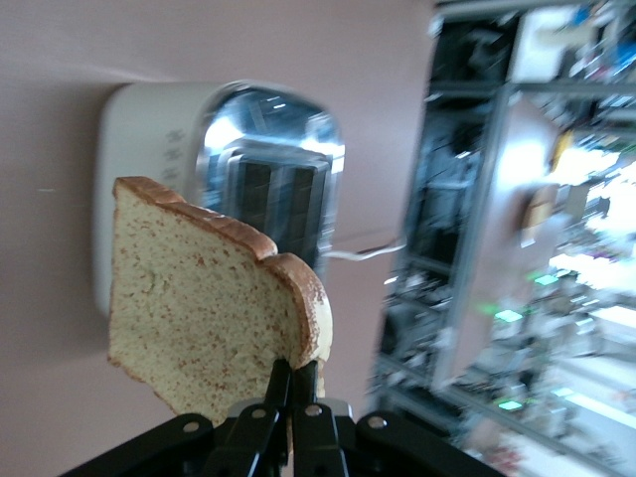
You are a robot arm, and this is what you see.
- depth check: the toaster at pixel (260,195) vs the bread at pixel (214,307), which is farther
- the toaster
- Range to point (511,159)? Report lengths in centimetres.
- 153.7 centimetres
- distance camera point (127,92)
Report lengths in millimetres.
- 339 millimetres
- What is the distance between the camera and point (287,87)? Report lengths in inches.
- 20.3 inches
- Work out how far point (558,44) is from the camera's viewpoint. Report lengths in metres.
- 1.439 metres
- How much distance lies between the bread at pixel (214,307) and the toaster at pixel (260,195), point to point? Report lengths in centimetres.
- 14.2 centimetres
